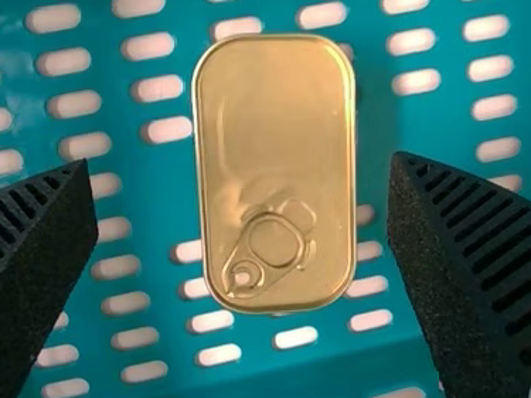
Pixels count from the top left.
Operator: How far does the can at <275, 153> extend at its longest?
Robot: It comes to about 10.2 centimeters.
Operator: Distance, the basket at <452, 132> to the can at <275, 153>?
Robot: They're about 10.2 centimeters apart.
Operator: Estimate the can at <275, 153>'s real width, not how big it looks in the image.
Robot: 5.7 centimeters wide.
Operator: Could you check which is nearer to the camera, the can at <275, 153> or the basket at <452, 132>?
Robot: Should be the can.
